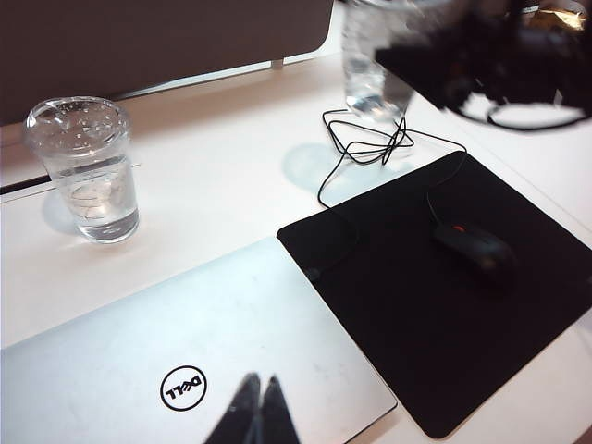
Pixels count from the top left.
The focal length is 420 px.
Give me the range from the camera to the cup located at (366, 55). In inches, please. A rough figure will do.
15 inches.
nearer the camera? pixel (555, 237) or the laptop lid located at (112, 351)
The laptop lid located at (112, 351).
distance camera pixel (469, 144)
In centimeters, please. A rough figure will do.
70 centimeters.
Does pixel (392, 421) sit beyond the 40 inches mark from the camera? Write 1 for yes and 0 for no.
0
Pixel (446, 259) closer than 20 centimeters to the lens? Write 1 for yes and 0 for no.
0
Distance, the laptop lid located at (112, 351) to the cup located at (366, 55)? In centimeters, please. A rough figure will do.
36 centimeters.
